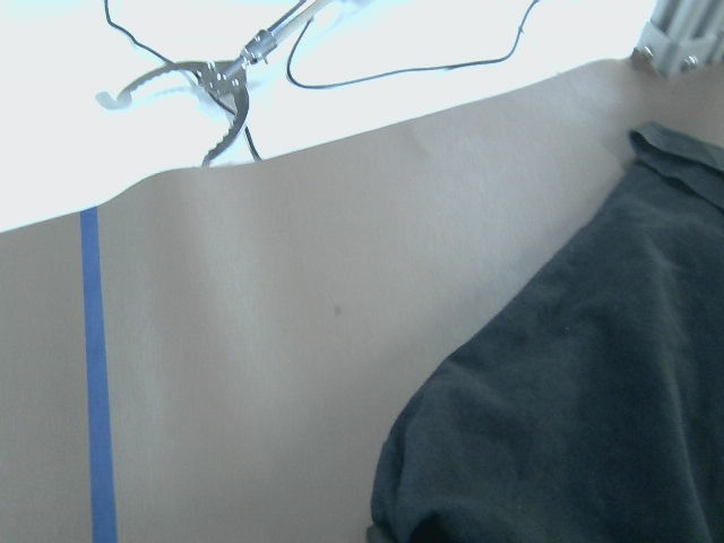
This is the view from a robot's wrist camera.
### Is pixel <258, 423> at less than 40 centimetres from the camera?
Yep.

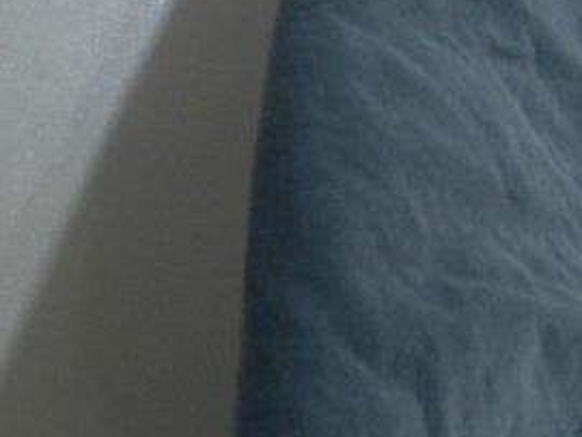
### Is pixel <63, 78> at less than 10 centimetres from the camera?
Nope.

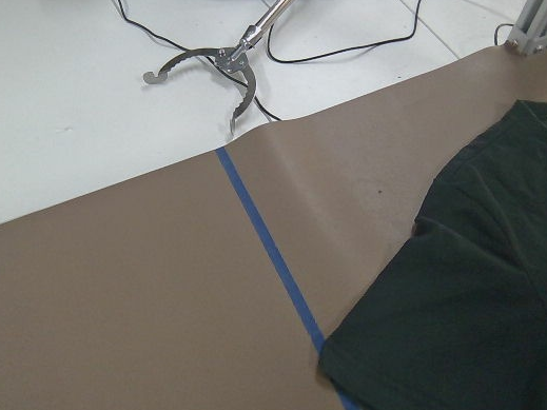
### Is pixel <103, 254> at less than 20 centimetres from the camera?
Nope.

